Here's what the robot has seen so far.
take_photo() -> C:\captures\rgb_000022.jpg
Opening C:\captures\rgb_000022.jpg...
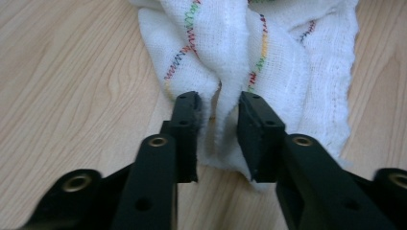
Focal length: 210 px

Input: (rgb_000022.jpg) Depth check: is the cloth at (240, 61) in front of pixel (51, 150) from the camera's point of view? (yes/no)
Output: Yes
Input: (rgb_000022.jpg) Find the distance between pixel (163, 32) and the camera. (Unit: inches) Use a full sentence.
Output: The camera's distance to pixel (163, 32) comes out to 5.1 inches.
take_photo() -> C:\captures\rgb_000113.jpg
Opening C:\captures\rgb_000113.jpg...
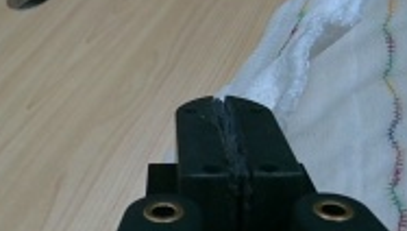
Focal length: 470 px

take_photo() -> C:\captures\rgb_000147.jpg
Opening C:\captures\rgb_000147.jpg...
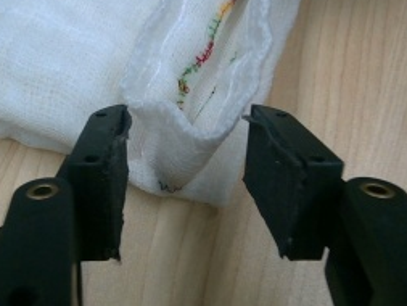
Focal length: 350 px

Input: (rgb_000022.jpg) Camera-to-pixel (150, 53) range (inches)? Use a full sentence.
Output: The picture puts pixel (150, 53) at a depth of 5.3 inches.
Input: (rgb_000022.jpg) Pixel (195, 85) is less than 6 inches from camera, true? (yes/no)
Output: Yes
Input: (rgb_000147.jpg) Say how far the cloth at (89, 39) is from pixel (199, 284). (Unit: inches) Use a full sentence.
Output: Between the cloth at (89, 39) and pixel (199, 284), the distance is 4.0 inches.
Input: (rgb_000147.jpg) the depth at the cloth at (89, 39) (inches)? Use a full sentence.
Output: The camera sees the cloth at (89, 39) at a depth of 5.3 inches.
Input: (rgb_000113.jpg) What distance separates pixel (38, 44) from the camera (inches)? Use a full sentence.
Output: The camera sees pixel (38, 44) at a depth of 15.4 inches.
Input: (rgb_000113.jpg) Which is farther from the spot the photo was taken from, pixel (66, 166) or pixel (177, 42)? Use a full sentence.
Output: Of pixel (66, 166) and pixel (177, 42), the one farther from the camera is pixel (177, 42).
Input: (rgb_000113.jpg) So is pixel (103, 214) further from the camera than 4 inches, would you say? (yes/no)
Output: Yes
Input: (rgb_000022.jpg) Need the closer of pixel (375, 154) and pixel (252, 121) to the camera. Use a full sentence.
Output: Pixel (375, 154) and pixel (252, 121) differ in depth, and the closer of them is pixel (252, 121).
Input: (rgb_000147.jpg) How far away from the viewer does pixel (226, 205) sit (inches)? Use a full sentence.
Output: Along the camera's viewing axis, pixel (226, 205) is 5.3 inches out.
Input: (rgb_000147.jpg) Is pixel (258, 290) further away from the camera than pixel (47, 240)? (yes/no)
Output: Yes
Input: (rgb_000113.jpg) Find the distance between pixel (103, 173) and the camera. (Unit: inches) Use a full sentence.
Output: Pixel (103, 173) has a depth from the camera of 11.3 inches.
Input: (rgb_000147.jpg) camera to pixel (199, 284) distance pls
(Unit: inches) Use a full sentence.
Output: Pixel (199, 284) is at a depth of 4.9 inches.
